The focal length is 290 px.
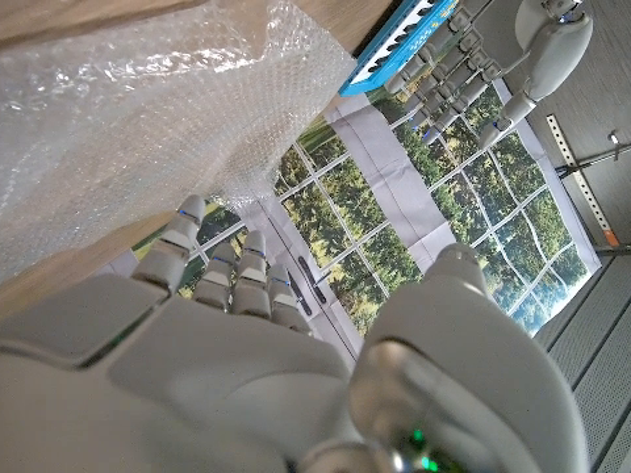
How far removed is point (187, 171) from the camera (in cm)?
45.6

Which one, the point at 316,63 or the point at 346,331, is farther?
the point at 346,331

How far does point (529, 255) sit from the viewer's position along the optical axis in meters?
0.90

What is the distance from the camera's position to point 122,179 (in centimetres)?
33.2

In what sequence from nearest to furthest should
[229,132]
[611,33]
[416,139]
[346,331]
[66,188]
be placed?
[66,188] < [229,132] < [346,331] < [416,139] < [611,33]

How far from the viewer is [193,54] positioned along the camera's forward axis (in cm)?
19.9

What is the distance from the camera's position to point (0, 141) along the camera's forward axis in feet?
0.52

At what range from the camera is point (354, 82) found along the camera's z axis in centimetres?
56.8

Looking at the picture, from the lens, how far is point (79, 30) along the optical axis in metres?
0.17

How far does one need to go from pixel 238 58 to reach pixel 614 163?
219.7cm

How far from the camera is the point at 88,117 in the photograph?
185 millimetres

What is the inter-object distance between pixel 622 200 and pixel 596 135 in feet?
1.23

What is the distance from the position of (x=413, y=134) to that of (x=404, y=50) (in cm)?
30.7

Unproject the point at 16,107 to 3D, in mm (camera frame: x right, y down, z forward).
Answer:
(-157, -63, 150)

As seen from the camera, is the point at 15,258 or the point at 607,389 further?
the point at 607,389

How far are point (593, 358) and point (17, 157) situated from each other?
206.5 centimetres

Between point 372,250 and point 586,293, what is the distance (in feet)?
5.75

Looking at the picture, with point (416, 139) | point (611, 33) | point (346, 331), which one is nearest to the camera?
point (346, 331)

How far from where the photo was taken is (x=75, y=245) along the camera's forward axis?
38.6 cm

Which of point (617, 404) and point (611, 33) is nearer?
point (617, 404)

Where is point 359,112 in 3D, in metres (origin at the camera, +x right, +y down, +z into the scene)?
(0.119, -0.312, 0.814)

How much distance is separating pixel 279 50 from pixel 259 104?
152 mm

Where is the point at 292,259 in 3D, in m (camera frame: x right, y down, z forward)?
(-0.056, 0.052, 0.704)
